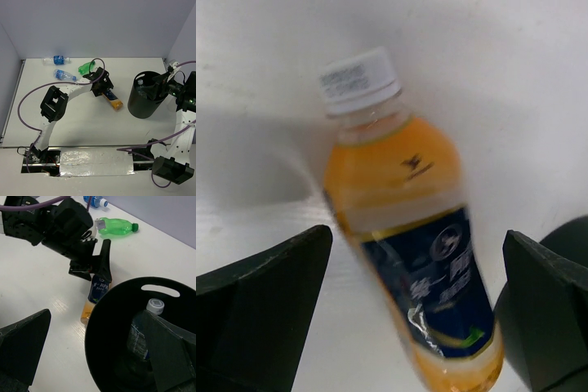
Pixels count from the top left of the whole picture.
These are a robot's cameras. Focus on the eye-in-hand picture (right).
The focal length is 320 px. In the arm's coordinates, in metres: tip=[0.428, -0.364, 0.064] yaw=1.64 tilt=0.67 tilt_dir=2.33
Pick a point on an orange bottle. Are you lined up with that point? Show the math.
Orange bottle: at (396, 179)
Going straight down, the gripper lands at: (415, 234)
Error right in the image ≈ -0.010 m
Error up in the image ≈ 0.032 m
Image right, in the arm's axes = (cos(yaw), sin(yaw)) = (cos(1.64), sin(1.64)) = (-0.069, 0.998)
Image up, in the arm's axes = (-sin(yaw), cos(yaw)) = (-0.998, -0.069)
Move = error right × image right + error up × image up = -0.010 × (-0.069, 0.998) + 0.032 × (-0.998, -0.069) = (-0.031, -0.012) m
Target = tip + move = (0.428, -0.364) + (-0.031, -0.012) = (0.397, -0.376) m
Length of the move = √((-0.031)² + (-0.012)²) = 0.033 m
Lined up (within 0.02 m)? 0.033 ≥ 0.02, so no
